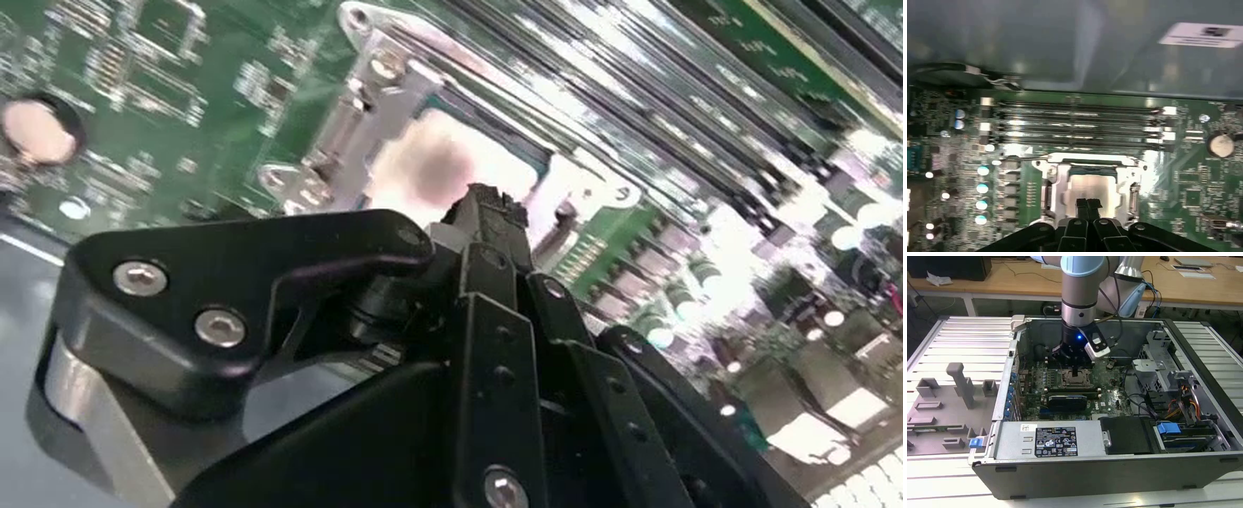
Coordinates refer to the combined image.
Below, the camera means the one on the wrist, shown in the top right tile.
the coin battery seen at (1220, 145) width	0.9 inches
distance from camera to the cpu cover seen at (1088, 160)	7.1 inches
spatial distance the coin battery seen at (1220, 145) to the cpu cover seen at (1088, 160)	4.6 inches
